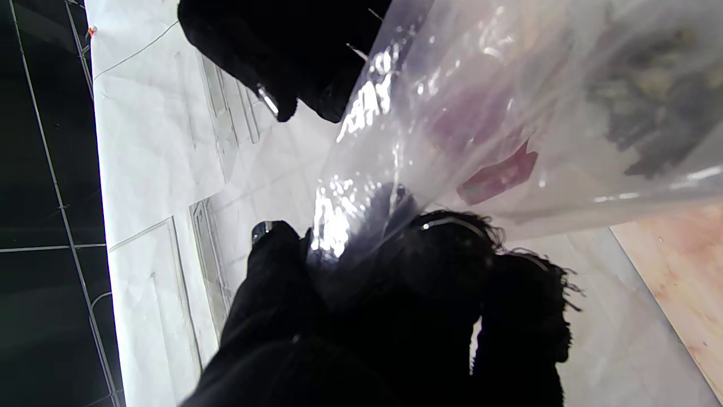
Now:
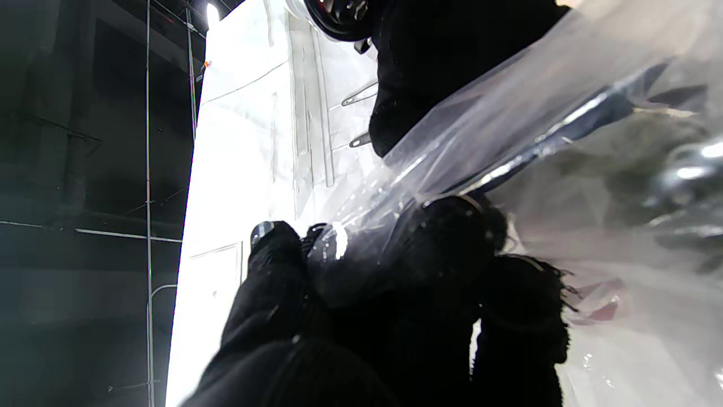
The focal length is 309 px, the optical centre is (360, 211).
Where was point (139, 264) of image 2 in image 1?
[67, 276]
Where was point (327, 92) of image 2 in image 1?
hidden
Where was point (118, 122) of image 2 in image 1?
[1, 122]
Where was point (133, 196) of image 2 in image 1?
[42, 204]
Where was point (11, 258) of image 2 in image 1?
out of view
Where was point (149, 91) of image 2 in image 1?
[33, 80]
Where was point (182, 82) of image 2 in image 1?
[72, 67]
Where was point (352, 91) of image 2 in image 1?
hidden
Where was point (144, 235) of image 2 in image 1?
[67, 244]
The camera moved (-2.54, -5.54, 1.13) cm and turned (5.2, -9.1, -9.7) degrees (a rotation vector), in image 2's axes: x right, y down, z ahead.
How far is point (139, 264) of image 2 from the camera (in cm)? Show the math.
In image 1: (67, 276)
Lens distortion: small
Corrected for the turn = (67, 276) rotated by (-5.2, 9.1, 9.7) degrees = (137, 254)
Shift in y = 254 − 264 = -10 px
Pixels from centre = 254 − 211 = 43 px
Depth = (focal length × move down − pixels from centre × move ahead) ÷ shift = (309 × (-5.54) − 43 × 1.13) ÷ (-10) = (-1711.86 − 48.59) ÷ (-10) = -1760.45 ÷ (-10) = 176.0 cm
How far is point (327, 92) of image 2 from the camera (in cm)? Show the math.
In image 1: hidden, so can't triangulate
Depth by eye ≈ 73.3 cm
